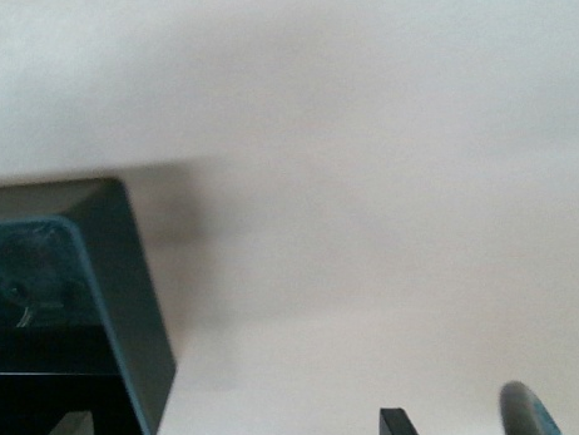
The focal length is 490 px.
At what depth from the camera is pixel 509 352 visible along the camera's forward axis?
1.504ft

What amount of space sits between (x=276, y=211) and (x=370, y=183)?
84 mm

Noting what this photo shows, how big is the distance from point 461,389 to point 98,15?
471mm

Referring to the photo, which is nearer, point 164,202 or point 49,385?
point 164,202

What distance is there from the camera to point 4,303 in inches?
18.31

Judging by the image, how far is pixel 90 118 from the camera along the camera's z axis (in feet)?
1.340

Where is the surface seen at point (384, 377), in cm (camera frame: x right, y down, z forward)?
(9.6, 16.3, 48.9)

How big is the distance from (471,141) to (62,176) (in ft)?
1.151

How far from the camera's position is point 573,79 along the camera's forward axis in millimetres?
354

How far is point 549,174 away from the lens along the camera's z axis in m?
0.384

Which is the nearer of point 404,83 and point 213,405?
point 404,83

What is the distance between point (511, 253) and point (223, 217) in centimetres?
25.0

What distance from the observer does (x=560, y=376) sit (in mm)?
463

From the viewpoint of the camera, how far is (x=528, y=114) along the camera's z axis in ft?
1.206

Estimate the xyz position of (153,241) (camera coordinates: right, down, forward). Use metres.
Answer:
(-0.128, 0.022, 0.451)

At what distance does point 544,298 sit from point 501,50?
0.218m

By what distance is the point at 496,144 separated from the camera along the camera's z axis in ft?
1.245

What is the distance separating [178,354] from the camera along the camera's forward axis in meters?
0.508

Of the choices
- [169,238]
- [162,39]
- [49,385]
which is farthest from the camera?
[49,385]

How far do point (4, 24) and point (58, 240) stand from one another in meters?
0.183

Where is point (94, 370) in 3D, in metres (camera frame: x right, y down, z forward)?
(-0.201, 0.158, 0.484)

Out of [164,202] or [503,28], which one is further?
[164,202]

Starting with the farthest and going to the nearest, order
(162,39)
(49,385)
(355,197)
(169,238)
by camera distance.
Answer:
(49,385)
(169,238)
(355,197)
(162,39)
